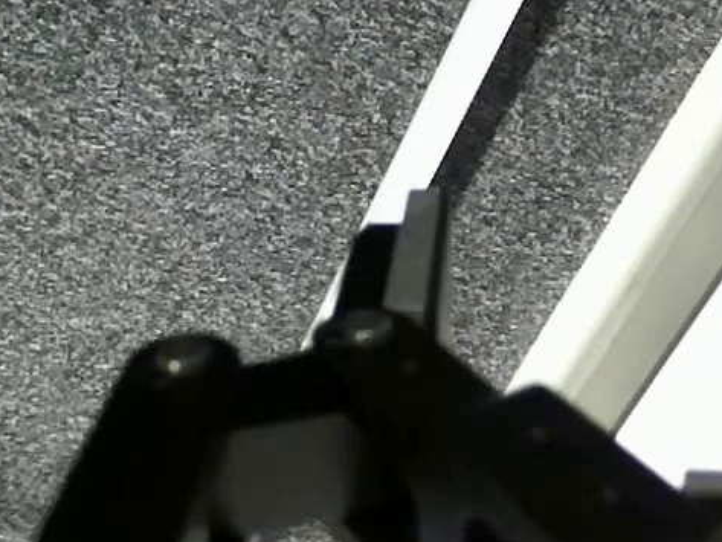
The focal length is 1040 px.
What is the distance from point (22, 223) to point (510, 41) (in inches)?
18.13

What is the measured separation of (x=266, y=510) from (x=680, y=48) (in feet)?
2.841

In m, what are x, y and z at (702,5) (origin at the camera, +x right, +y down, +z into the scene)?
(0.300, -0.232, 0.878)

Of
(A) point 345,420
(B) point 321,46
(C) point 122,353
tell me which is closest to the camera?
(A) point 345,420

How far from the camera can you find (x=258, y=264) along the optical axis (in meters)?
1.001

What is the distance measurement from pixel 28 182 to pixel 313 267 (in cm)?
26.4

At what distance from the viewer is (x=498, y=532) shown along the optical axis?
93 millimetres

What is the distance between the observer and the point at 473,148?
3.098ft

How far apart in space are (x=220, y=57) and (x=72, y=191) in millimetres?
184

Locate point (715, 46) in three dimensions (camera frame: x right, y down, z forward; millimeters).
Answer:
(318, -201, 902)

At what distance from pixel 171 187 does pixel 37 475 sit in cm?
37.2

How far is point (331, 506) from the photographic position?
12.0cm

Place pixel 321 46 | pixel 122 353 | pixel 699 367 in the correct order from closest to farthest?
pixel 699 367
pixel 321 46
pixel 122 353

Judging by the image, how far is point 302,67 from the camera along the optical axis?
0.889 m

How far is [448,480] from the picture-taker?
9.9 cm

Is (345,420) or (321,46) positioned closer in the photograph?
(345,420)

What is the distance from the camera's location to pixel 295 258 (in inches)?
39.34

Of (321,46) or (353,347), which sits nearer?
(353,347)

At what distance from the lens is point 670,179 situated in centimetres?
94.9

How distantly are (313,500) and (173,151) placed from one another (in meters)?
0.834

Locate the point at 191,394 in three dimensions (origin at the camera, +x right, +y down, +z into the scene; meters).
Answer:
(-0.017, 0.013, 0.111)

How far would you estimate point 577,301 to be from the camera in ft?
3.394
